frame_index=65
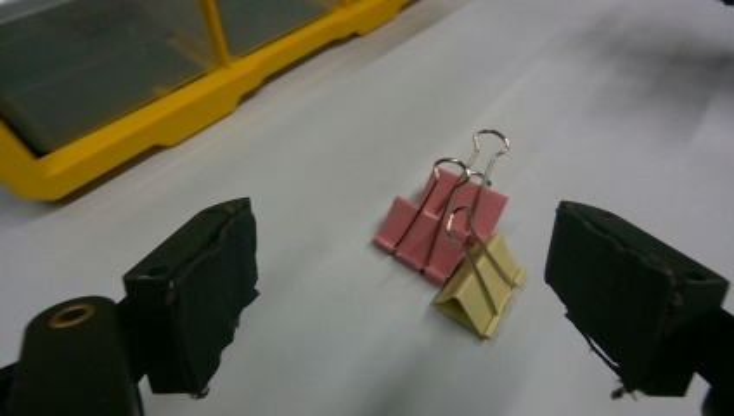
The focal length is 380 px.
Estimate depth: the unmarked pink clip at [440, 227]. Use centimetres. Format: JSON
{"value_cm": 18.4}
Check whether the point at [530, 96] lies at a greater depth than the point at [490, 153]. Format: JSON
{"value": true}
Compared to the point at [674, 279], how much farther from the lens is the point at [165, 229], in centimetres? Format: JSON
{"value_cm": 13.3}
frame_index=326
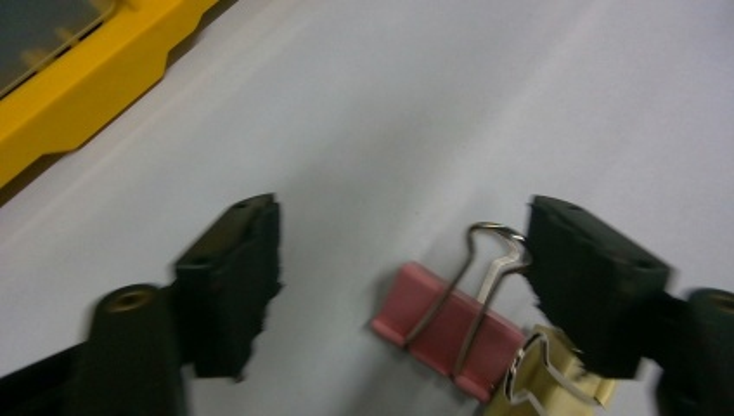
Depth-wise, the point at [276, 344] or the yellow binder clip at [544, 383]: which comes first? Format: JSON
{"value": "yellow binder clip at [544, 383]"}
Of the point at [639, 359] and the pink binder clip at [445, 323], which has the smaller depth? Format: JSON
{"value": "point at [639, 359]"}
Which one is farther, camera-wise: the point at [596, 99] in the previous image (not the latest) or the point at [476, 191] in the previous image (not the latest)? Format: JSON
{"value": "point at [596, 99] in the previous image (not the latest)"}
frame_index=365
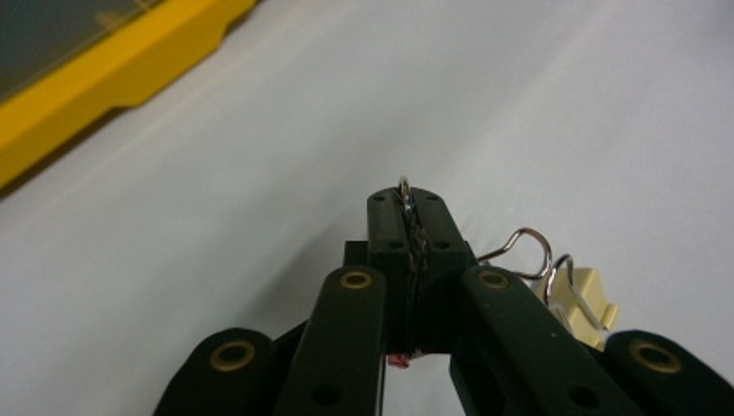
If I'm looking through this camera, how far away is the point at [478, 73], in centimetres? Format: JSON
{"value_cm": 18.8}
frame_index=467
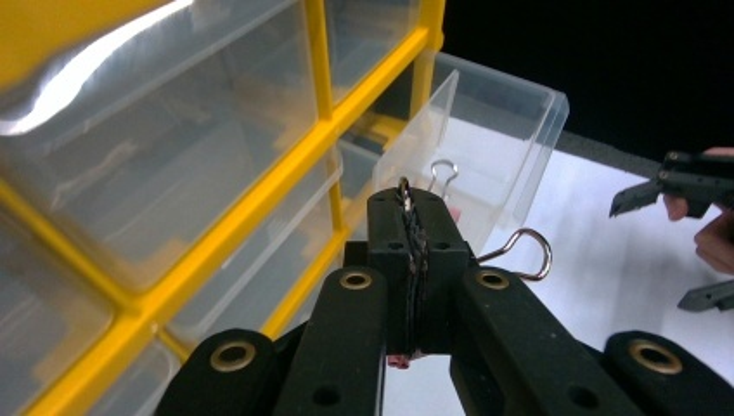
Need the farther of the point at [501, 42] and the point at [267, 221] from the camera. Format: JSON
{"value": "point at [501, 42]"}
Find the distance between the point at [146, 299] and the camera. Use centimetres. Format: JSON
{"value_cm": 13.2}
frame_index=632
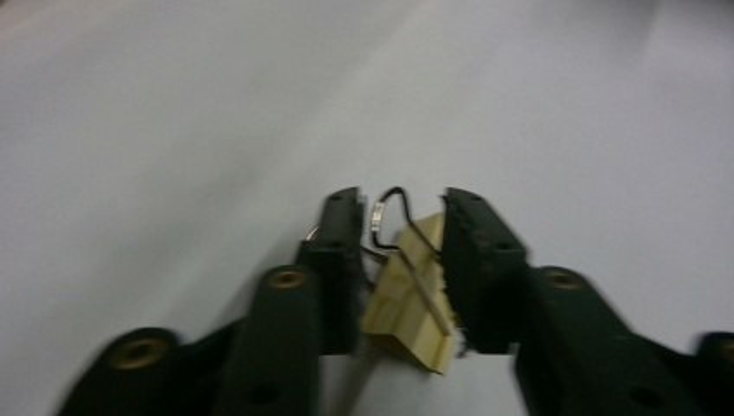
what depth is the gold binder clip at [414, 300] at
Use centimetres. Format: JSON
{"value_cm": 11.4}
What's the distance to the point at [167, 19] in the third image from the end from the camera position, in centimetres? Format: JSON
{"value_cm": 16.0}
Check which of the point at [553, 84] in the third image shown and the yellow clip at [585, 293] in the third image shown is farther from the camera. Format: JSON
{"value": "point at [553, 84] in the third image shown"}
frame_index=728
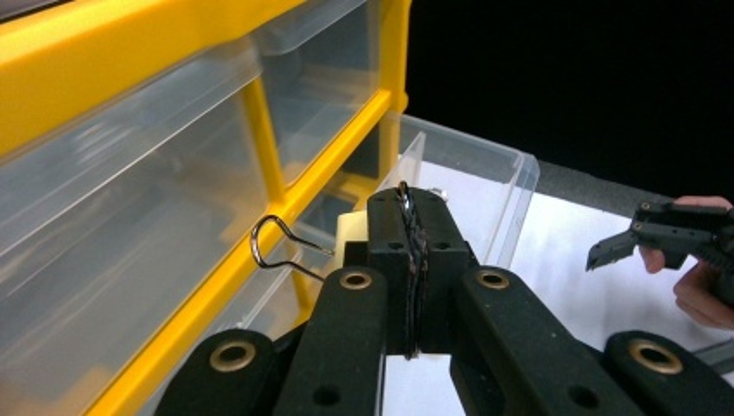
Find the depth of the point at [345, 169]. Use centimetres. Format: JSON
{"value_cm": 32.1}
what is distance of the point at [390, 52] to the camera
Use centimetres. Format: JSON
{"value_cm": 23.6}
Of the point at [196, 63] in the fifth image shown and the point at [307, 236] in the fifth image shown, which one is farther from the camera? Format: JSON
{"value": "point at [196, 63] in the fifth image shown"}
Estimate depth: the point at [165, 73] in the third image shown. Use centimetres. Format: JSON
{"value_cm": 16.9}
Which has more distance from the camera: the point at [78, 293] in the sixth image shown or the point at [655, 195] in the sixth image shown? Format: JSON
{"value": "point at [655, 195] in the sixth image shown"}
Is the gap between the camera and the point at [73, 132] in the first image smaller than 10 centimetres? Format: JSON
{"value": false}
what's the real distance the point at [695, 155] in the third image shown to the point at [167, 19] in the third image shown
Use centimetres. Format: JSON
{"value_cm": 24.9}
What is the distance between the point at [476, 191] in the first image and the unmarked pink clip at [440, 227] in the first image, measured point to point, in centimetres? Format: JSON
{"value_cm": 2.6}
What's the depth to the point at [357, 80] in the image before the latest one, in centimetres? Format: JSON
{"value_cm": 16.9}
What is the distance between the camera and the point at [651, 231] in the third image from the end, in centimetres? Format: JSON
{"value_cm": 42.1}
